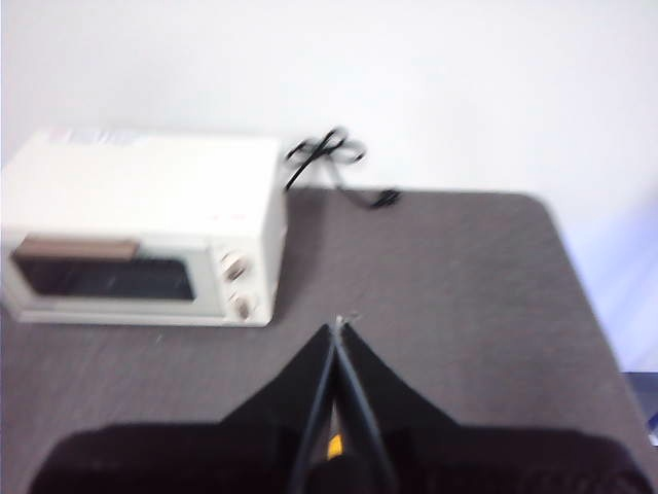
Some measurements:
Judging by eye, the spot at (138, 149) is 65.6cm from the camera.
The camera is separated from the spot at (414, 480) by 5.6cm.
Looking through the camera, the spot at (338, 103) is about 83.2cm away.
The distance of the spot at (138, 149) from the spot at (302, 443) is about 66.3cm.
The range from the camera to the spot at (602, 254) is 108.5cm.
